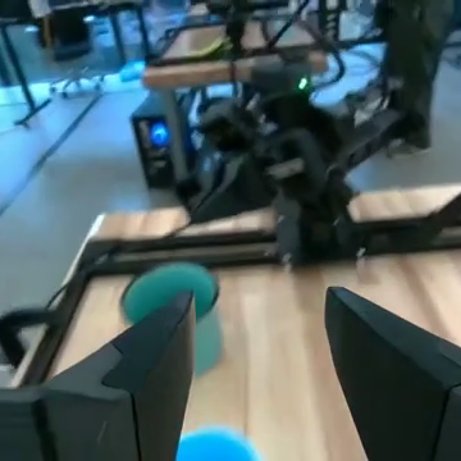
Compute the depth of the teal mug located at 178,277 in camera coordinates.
around 49.7 cm
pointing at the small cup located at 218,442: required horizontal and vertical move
1.3 cm left / 21.2 cm down
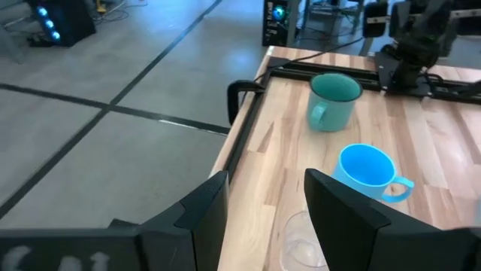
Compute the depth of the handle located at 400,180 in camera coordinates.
around 37.8 cm
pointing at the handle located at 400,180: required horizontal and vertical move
23.5 cm right / 13.6 cm down
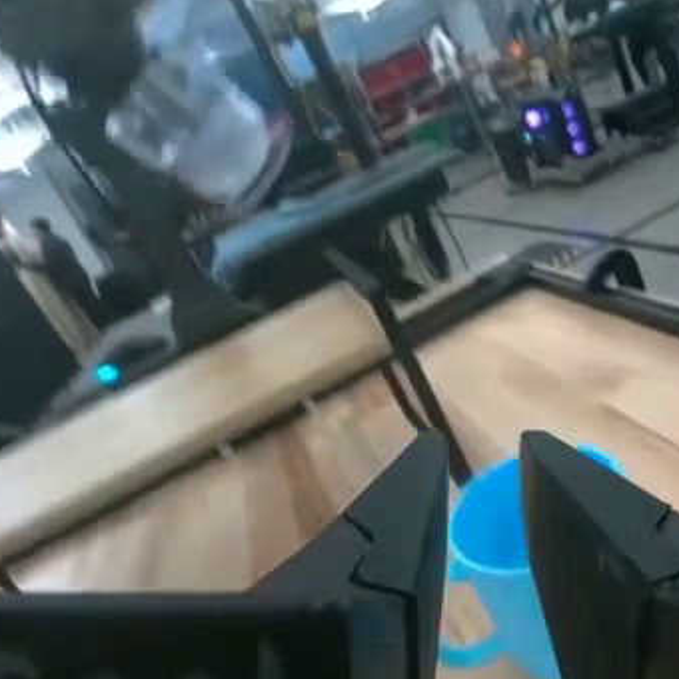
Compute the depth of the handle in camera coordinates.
around 34.1 cm
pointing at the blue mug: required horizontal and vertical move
2.2 cm right / 14.3 cm down
